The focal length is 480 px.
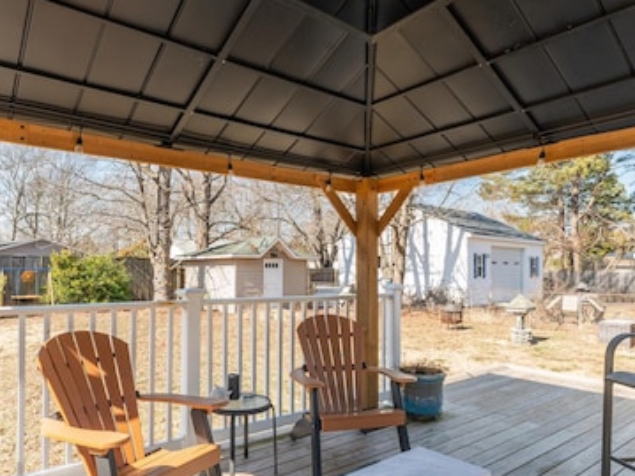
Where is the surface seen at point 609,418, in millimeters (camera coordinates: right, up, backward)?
(1784, -1112, -2918)

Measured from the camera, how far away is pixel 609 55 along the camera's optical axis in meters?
2.83

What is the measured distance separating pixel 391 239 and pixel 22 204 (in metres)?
11.8

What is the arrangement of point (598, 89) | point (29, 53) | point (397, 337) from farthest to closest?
point (397, 337) > point (598, 89) > point (29, 53)

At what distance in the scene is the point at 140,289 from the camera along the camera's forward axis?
1283 centimetres

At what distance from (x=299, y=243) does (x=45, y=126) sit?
1494 centimetres

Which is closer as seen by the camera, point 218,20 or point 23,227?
point 218,20

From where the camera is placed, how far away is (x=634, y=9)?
8.36 feet

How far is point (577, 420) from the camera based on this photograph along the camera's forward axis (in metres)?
4.45

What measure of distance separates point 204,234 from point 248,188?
103 inches

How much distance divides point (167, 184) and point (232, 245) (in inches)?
96.4

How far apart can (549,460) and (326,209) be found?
13702 mm

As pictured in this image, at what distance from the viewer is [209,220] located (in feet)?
47.4

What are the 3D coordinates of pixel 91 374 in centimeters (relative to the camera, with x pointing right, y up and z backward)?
(-131, -79, -270)

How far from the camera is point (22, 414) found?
289 cm

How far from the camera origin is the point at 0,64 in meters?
2.52

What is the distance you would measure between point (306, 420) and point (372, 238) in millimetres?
1861

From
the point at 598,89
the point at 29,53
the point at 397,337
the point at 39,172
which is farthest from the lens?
the point at 39,172

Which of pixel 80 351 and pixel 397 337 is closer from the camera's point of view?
pixel 80 351

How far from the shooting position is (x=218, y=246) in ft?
46.0

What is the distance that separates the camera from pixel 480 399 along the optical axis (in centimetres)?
516

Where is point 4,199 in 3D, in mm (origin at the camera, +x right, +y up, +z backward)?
(-9858, 1192, -14976)

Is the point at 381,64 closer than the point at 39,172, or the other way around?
the point at 381,64
